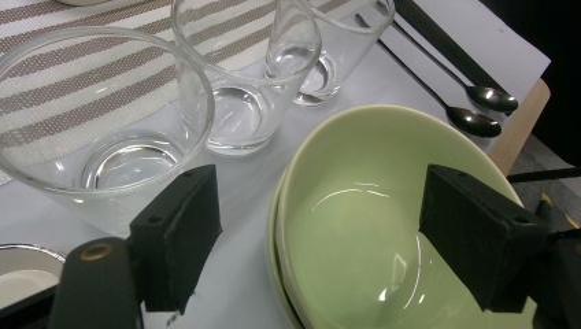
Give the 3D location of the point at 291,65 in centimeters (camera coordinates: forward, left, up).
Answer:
(19.7, -0.1, 6.6)

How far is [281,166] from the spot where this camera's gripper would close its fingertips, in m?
0.102

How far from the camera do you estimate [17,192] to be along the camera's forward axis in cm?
15.6

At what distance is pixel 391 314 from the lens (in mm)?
161

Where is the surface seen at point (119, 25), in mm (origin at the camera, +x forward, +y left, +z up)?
(222, 128, 105)

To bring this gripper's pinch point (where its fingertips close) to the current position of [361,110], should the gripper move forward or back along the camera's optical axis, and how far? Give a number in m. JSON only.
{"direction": "forward", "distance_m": 0.025}

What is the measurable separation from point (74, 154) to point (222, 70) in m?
0.112

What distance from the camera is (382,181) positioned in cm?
17.6

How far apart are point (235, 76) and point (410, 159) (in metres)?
0.105

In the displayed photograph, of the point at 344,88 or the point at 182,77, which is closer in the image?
the point at 182,77

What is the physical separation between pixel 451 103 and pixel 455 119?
29 millimetres

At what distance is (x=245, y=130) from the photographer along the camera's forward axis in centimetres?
18.9

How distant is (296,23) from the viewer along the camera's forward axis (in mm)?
173

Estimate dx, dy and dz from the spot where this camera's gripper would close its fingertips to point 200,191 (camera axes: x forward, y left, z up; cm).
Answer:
(-3.2, 3.5, -0.1)

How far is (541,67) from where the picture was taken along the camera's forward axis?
399mm

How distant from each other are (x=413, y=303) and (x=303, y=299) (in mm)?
95

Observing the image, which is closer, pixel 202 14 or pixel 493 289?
pixel 493 289

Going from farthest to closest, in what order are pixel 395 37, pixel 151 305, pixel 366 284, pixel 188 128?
pixel 395 37 → pixel 188 128 → pixel 366 284 → pixel 151 305

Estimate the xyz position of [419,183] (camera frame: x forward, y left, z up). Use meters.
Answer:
(0.173, -0.076, -0.011)

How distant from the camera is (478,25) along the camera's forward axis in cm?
39.9

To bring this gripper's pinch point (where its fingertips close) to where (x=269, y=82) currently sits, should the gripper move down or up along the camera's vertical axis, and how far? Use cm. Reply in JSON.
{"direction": "up", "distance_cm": 4.3}

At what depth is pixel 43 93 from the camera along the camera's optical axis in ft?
0.395

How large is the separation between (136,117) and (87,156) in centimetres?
3.8

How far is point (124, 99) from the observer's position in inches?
7.69

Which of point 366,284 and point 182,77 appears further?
point 366,284

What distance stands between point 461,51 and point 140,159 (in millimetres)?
364

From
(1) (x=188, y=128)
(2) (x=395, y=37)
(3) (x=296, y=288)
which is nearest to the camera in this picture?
(3) (x=296, y=288)
